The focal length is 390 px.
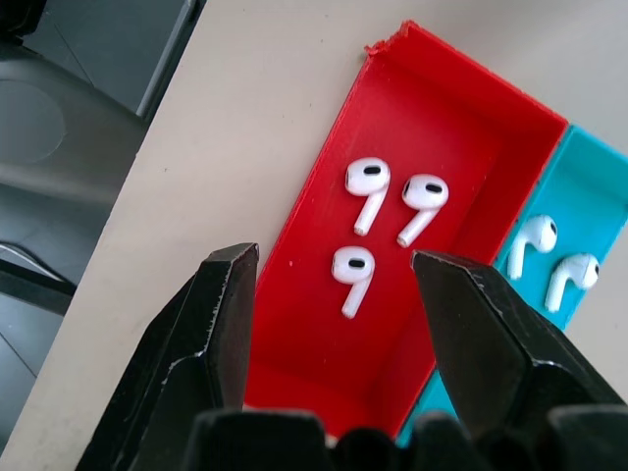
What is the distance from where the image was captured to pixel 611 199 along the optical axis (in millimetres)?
184

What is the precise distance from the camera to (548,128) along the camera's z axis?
0.15 m

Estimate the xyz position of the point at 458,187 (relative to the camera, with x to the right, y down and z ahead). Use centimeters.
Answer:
(6.7, -2.1, 17.4)

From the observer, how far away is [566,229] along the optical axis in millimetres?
184

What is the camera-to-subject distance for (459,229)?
177mm

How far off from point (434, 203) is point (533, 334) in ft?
0.34

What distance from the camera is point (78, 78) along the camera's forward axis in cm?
27.6

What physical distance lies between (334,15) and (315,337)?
0.446ft

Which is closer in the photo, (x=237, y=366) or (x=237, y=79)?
(x=237, y=366)

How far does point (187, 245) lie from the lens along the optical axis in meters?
0.16

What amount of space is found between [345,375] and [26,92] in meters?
0.26

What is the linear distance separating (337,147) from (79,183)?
0.21 meters

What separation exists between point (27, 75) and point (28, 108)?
0.02m

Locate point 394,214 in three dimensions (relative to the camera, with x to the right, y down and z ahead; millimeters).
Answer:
(38, -9, 172)

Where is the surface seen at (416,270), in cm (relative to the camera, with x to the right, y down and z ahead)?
(3.0, 1.0, 10.9)

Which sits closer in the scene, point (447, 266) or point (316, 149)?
point (447, 266)

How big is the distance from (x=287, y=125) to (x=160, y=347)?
0.12 meters

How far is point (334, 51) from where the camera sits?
15.8 centimetres

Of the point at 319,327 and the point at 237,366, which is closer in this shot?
the point at 237,366

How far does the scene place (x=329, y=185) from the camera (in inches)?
6.54

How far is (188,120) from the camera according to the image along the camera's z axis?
0.514ft
